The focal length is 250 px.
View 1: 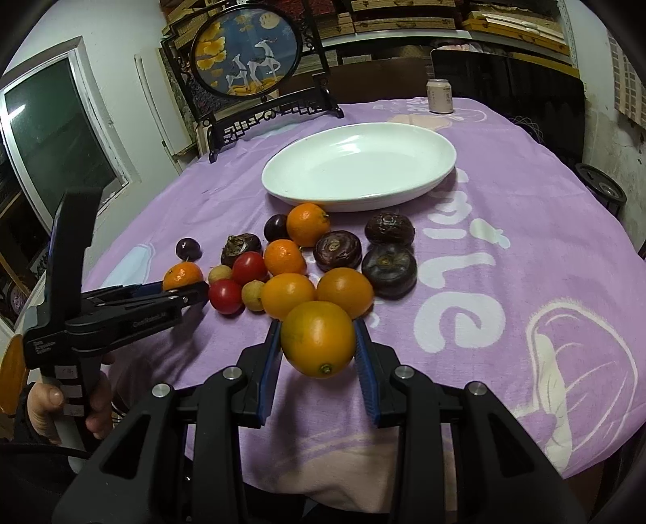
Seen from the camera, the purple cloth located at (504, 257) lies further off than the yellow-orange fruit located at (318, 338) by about 6 centimetres.
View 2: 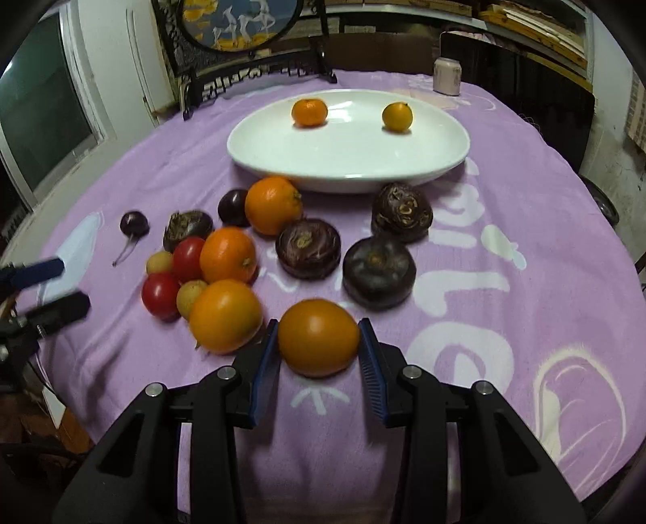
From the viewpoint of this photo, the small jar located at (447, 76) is 37 centimetres away.
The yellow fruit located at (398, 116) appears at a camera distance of 23 centimetres.
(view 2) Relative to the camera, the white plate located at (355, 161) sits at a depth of 22 centimetres.
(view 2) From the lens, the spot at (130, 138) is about 97 centimetres away.
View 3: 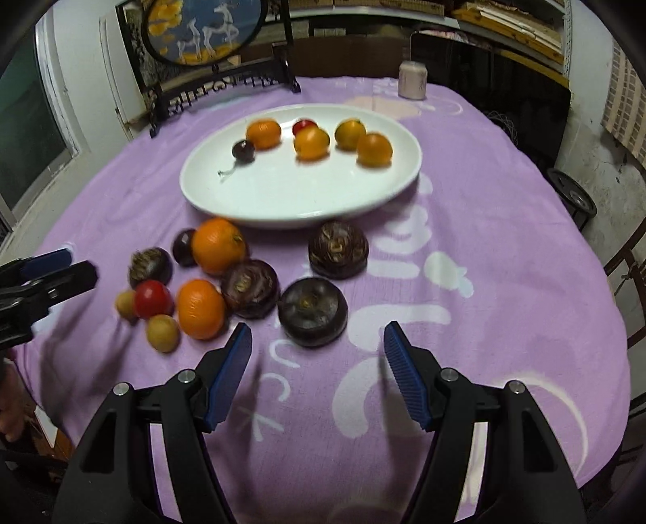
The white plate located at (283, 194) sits 23 centimetres from the camera.
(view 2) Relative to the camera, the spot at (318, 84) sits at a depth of 48 centimetres.
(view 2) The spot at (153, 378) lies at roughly 11 centimetres from the camera.
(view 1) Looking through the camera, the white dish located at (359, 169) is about 31 centimetres away.
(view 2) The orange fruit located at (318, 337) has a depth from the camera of 10 centimetres.
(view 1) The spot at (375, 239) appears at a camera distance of 19 centimetres.
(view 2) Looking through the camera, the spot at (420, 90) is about 41 centimetres away.
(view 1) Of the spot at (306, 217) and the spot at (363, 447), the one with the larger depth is the spot at (306, 217).
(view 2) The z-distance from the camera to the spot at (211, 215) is 20 centimetres.
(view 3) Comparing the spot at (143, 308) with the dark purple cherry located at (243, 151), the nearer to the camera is the spot at (143, 308).
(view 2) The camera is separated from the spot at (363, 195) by 19 centimetres.
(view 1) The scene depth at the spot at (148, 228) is 39 centimetres.
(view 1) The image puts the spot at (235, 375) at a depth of 7 centimetres.
